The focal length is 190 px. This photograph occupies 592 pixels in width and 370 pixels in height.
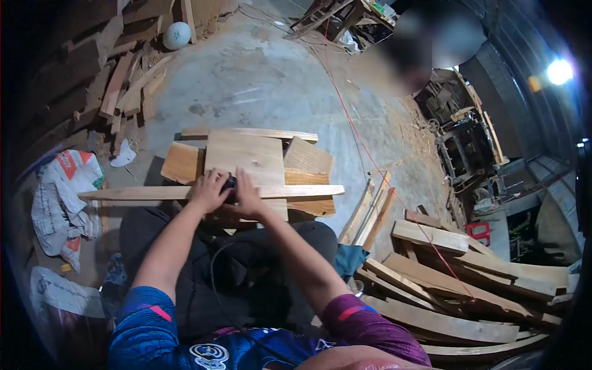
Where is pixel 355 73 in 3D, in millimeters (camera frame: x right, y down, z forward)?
(524, -1110, 1543)

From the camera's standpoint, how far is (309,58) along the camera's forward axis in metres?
1.25

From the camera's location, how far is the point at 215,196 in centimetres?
49.4

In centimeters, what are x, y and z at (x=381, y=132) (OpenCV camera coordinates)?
(64.1, -44.5, 138.6)

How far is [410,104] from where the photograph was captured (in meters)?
2.05

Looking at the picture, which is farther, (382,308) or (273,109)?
(273,109)

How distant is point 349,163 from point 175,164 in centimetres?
90.1

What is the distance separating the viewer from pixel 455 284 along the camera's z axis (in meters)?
0.68

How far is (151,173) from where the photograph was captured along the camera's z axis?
1.856 ft

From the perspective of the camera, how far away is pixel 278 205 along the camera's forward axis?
65.0 cm

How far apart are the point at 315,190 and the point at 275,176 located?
16.1 centimetres

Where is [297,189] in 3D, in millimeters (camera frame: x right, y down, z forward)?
(-15, 6, 686)

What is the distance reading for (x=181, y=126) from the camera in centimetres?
67.0

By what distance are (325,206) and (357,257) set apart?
29.8cm

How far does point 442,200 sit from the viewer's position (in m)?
1.80

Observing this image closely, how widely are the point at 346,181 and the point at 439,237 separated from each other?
2.282 feet

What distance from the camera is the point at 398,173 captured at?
1.39 metres

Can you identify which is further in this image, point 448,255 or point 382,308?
point 448,255

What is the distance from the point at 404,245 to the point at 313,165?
2.818ft

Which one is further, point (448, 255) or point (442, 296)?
point (448, 255)

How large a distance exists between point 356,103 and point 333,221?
0.96 m
